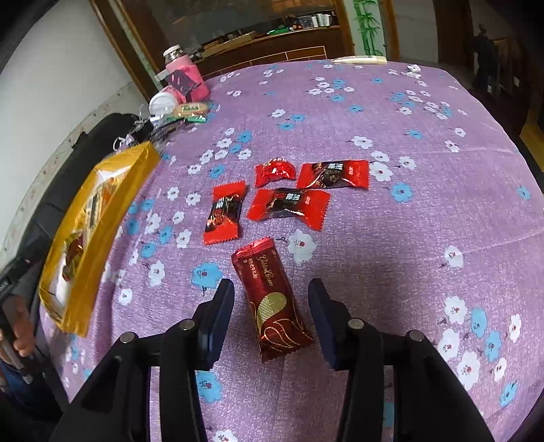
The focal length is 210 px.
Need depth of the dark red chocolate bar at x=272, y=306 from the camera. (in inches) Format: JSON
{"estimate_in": 4.9}
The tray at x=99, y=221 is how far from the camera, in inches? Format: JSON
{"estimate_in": 8.0}
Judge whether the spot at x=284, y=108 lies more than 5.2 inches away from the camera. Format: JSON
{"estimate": true}
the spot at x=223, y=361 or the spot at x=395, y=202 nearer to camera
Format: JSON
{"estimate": "spot at x=223, y=361"}
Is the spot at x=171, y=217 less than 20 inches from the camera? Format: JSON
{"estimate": true}
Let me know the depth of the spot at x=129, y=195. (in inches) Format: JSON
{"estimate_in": 9.8}
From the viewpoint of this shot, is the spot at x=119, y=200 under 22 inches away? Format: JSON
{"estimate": true}
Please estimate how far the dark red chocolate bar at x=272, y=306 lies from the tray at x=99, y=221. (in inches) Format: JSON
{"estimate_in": 9.6}
